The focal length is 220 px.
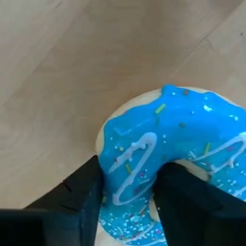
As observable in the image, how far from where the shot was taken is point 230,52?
0.11 m

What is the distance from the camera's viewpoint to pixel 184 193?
0.07 metres

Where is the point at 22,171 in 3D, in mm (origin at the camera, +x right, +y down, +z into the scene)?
(-57, 27, 118)

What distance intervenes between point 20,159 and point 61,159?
22mm

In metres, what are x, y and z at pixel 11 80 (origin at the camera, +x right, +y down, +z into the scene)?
(-0.051, -0.019, 0.097)

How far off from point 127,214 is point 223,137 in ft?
0.16

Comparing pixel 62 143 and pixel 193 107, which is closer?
pixel 193 107

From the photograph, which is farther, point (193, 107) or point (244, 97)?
point (244, 97)

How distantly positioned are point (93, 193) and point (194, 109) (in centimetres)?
4.6

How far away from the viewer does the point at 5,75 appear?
9.5cm

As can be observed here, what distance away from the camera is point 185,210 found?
69mm

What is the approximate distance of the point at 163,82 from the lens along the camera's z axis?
0.363 feet

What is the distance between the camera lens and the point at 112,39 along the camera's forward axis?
3.84 inches

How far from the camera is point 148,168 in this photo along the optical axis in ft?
0.28

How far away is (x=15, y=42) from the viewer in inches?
3.54

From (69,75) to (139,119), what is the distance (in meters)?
0.04

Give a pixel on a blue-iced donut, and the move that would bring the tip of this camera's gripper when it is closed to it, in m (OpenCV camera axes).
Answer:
[186, 143], offset (0.025, -0.013, -0.027)

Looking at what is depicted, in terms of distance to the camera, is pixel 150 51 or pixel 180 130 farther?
pixel 150 51
